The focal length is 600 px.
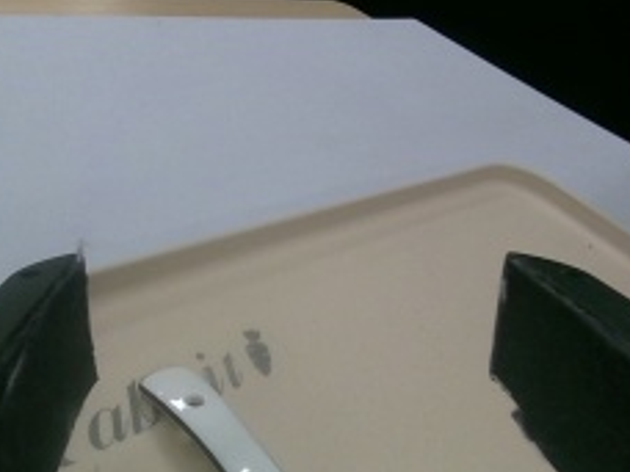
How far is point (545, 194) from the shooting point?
0.38 metres

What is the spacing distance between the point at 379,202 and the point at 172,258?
0.403ft

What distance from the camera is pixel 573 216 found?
0.38 metres

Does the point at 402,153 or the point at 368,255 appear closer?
the point at 368,255

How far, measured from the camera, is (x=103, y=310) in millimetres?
195

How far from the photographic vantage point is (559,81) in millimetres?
1216

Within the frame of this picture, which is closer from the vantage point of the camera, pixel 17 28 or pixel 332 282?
pixel 332 282

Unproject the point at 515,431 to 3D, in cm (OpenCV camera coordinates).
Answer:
(7.1, 7.0, 22.3)

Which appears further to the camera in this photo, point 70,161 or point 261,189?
point 261,189

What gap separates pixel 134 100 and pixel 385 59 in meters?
0.26

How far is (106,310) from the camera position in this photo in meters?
0.20

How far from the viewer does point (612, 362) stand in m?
0.08

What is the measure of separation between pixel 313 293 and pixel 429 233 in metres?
0.09

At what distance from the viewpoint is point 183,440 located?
0.555ft

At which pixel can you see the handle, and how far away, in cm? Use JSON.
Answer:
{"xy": [230, 456], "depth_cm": 17.0}

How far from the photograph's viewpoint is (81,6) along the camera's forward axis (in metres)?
0.45

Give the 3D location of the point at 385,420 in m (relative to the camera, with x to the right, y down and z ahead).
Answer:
(0.023, 0.062, 0.203)

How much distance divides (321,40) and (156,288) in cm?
34.9
